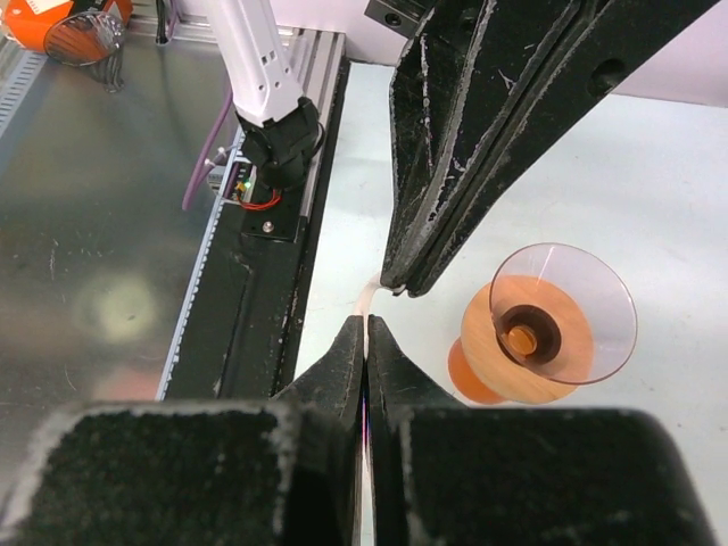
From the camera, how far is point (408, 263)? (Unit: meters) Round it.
0.14 m
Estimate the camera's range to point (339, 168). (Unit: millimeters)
643 mm
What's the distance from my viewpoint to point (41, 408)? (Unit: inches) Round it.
19 in
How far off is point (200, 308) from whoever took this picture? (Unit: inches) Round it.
21 in
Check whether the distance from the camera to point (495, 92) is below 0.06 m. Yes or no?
no
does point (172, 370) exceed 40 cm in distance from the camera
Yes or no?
yes
